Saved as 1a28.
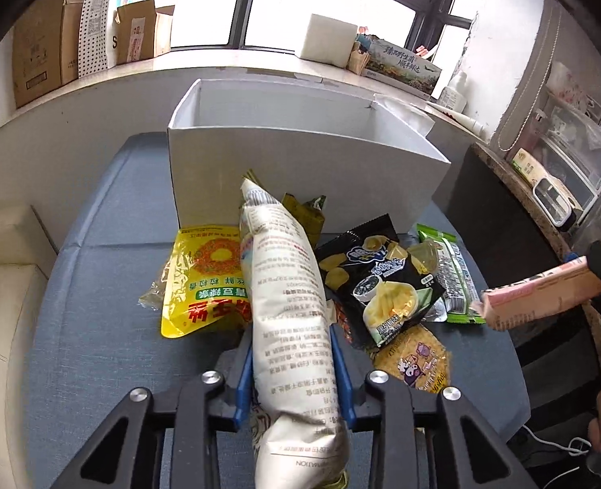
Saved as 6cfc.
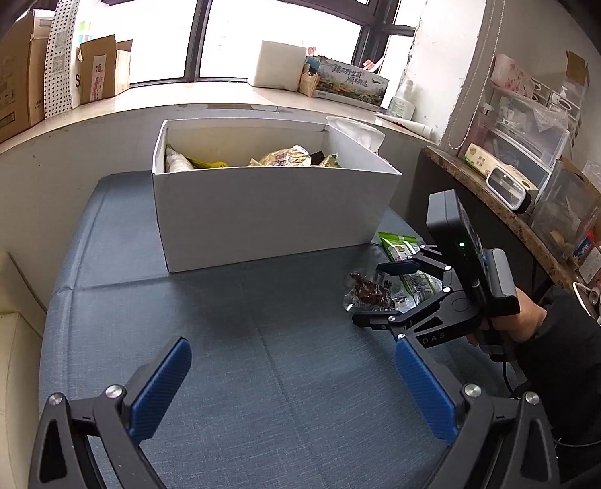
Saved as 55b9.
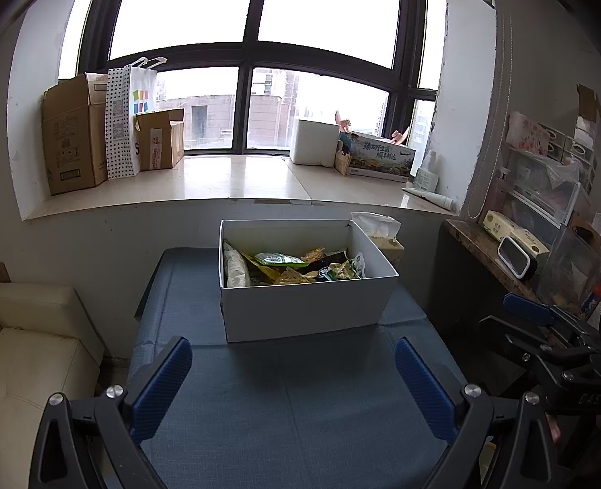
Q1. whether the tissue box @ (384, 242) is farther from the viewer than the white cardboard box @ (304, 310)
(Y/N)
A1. Y

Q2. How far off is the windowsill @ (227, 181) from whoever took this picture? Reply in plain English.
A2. Relative to the camera, the windowsill @ (227, 181) sits at a depth of 66.6 centimetres.

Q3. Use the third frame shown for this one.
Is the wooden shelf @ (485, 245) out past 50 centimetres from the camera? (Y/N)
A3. Y

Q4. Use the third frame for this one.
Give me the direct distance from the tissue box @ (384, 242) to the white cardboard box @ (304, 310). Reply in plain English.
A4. Measured in 3D, the distance from the tissue box @ (384, 242) to the white cardboard box @ (304, 310) is 30.3 centimetres.

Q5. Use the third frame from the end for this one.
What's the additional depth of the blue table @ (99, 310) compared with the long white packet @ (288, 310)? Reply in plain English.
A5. The depth of the blue table @ (99, 310) minus the depth of the long white packet @ (288, 310) comes out to 6.3 centimetres.

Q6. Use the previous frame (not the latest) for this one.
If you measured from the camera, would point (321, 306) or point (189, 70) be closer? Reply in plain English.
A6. Between point (321, 306) and point (189, 70), the one closer to the camera is point (321, 306).

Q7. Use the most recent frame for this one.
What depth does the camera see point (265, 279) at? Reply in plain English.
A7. The image puts point (265, 279) at a depth of 45.6 centimetres.

